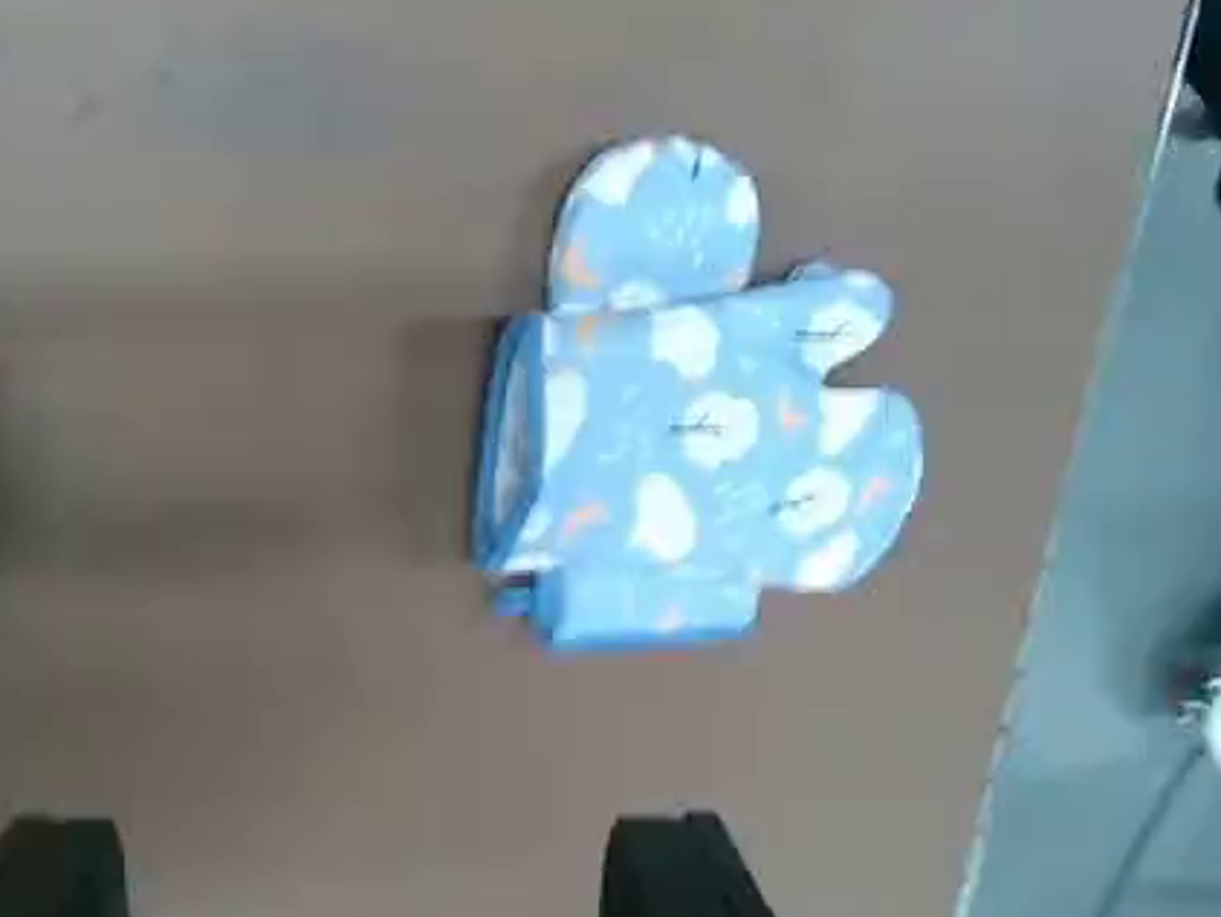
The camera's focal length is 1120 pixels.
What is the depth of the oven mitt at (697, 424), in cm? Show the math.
Real size ≈ 26.0 cm
Edges: (697, 146), (697, 637)
Size in the image = 637 − 146 = 491 px
Distance = focal length × real size / size in the image = 1120 × 26.0 / 491 = 59.3 cm
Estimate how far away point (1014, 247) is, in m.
0.623
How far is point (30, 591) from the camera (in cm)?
51.5
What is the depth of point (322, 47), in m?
0.480
